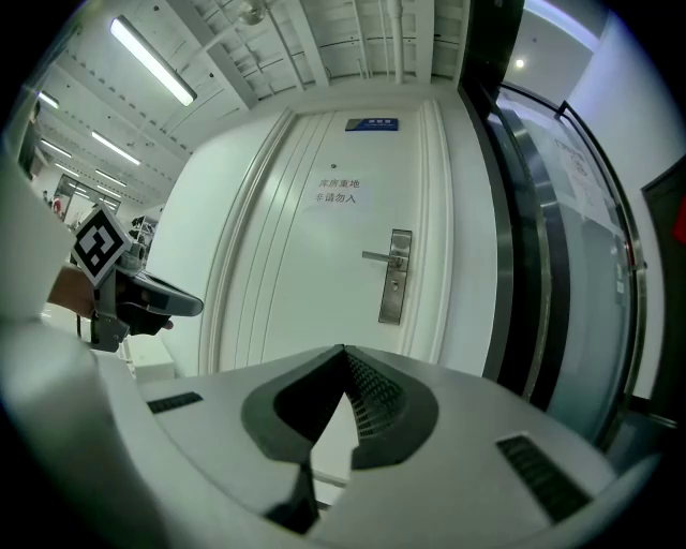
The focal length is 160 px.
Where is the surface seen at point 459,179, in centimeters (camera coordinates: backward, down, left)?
(-54.2, -37.9, -47.5)

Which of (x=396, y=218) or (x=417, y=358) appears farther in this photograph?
(x=396, y=218)

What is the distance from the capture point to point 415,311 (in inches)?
19.17

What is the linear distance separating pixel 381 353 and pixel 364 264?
498 mm

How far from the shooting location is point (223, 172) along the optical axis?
0.883 metres

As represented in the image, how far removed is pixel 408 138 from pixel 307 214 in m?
0.665

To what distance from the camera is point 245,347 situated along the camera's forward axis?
617mm

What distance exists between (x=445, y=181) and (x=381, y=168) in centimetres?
28.8

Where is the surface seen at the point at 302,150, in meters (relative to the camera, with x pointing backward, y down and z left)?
(-0.804, -0.698, 0.248)

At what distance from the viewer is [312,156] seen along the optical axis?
30.45 inches

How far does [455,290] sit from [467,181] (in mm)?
467

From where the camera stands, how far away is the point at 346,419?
1.537ft

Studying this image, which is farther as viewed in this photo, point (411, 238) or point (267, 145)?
point (267, 145)

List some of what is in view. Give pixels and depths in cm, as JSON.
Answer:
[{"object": "lock plate", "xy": [397, 278], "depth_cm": 54.4}, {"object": "paper notice", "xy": [344, 193], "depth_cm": 67.0}]

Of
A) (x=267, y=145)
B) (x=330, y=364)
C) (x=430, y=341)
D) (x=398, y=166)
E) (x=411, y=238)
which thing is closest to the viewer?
(x=330, y=364)

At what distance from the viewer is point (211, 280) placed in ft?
2.256

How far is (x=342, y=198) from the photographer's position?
0.666m

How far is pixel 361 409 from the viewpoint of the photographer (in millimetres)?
81
